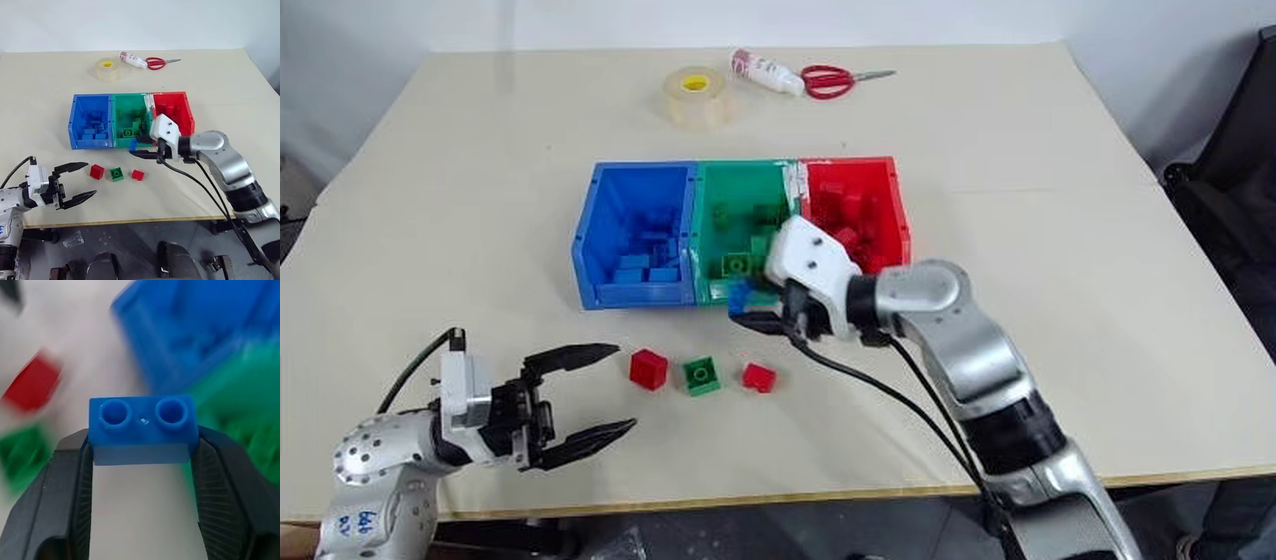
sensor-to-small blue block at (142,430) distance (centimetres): 9.0
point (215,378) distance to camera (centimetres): 16.3
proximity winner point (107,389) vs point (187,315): point (107,389)
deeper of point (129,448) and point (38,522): point (129,448)
